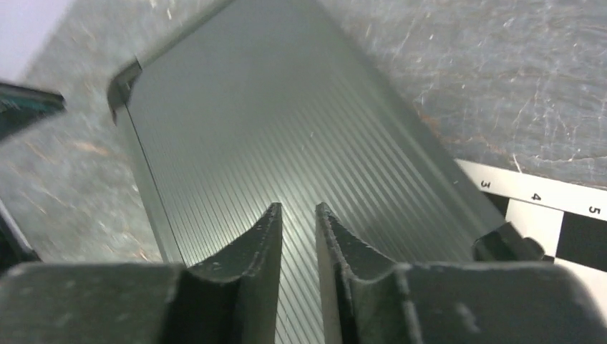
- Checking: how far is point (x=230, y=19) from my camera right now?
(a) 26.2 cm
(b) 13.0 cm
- a
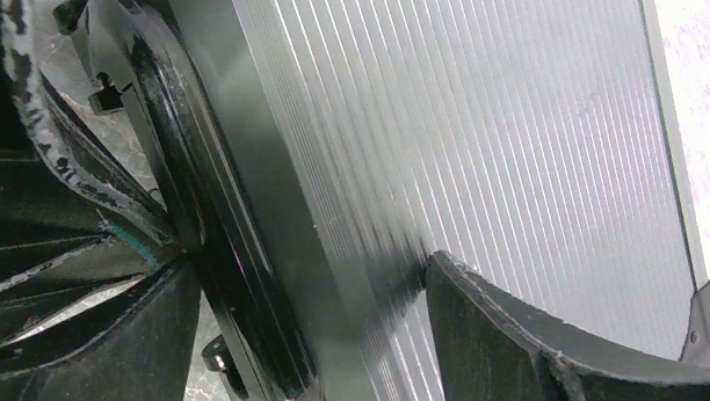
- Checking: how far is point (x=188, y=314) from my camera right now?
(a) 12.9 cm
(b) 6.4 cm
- a
